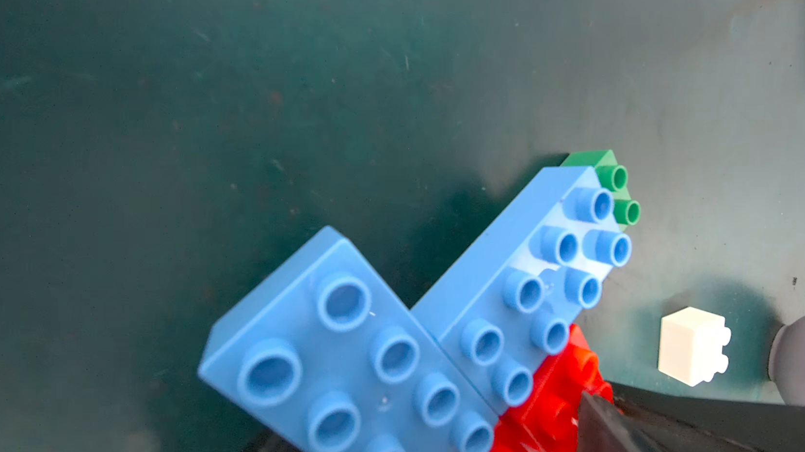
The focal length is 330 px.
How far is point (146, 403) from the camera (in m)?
0.079
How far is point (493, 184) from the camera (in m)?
0.121
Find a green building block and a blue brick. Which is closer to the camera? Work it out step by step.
Green building block: at (608, 176), depth ≈ 11.9 cm
Blue brick: at (320, 353), depth ≈ 6.6 cm
Depths: 6.6 < 11.9
Answer: blue brick
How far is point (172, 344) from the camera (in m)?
0.080
